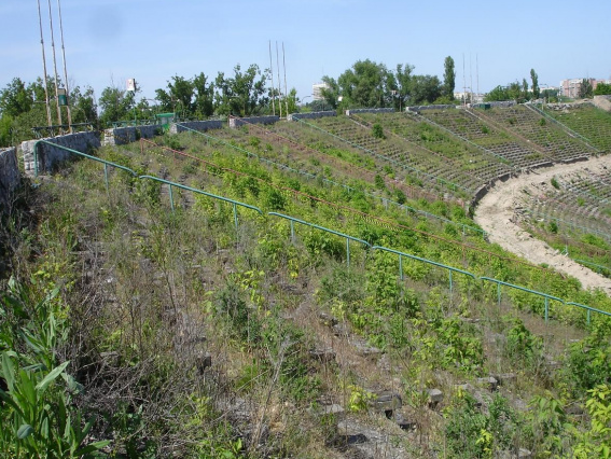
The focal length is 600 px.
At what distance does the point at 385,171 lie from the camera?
34.7m

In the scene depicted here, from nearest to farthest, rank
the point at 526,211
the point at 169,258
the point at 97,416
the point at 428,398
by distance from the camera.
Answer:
the point at 97,416
the point at 428,398
the point at 169,258
the point at 526,211

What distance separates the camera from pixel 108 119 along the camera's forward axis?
4151cm

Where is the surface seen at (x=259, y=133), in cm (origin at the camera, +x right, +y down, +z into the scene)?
(-268, -559, 3464)

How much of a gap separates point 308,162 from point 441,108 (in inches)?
1279

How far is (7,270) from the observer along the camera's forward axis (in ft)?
24.1

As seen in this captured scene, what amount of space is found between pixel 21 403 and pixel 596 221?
124 feet

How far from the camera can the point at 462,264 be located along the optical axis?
56.9ft

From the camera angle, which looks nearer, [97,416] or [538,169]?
[97,416]

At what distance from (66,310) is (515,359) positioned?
261 inches

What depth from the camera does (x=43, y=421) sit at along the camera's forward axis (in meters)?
3.51

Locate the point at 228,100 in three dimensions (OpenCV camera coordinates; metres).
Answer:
(-6.47, -10.90, 50.70)

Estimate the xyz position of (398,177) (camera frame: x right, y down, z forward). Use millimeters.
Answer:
(5385, -3035, 34569)

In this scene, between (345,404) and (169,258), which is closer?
(345,404)

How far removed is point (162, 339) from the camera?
17.7 ft

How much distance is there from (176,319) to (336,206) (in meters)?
12.8

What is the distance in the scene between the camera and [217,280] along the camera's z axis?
871 cm

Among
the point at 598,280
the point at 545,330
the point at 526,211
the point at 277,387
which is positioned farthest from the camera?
the point at 526,211

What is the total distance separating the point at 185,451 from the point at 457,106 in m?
62.2

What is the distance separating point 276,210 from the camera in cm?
1548

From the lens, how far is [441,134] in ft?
160

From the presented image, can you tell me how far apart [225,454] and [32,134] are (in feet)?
43.7
